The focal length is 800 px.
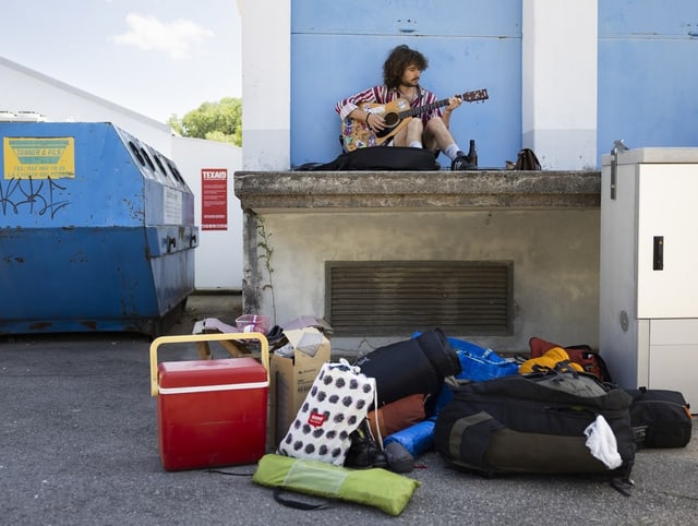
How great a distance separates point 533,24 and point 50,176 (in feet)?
14.2

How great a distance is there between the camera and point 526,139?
7.07 meters

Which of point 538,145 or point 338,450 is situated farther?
point 538,145

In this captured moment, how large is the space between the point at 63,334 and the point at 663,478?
6.18 metres

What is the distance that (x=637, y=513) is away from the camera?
3230mm

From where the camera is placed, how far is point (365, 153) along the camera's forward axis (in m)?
5.84

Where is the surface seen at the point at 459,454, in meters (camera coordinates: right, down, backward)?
(0.50, 0.87, -3.65)

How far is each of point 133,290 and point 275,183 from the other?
2.26 metres

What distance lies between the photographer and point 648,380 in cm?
471

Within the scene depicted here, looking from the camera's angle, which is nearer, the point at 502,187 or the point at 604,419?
the point at 604,419

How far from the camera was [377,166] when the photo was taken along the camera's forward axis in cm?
581

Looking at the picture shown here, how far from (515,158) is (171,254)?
352cm

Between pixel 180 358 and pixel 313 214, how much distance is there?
1.63 meters

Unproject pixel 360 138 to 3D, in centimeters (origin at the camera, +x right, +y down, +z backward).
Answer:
(10, -104, -673)

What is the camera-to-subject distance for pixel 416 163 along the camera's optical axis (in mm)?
5820

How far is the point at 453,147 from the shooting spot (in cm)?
642

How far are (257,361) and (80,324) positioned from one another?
3.72 metres

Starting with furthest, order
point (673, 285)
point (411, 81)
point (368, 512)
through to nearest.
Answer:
1. point (411, 81)
2. point (673, 285)
3. point (368, 512)

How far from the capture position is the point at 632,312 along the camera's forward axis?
4.80m

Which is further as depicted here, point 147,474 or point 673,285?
point 673,285

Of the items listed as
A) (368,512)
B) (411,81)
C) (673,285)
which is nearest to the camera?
(368,512)

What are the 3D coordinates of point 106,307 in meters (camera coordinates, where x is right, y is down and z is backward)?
(-2.20, 0.40, -7.28)

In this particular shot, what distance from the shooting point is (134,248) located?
273 inches
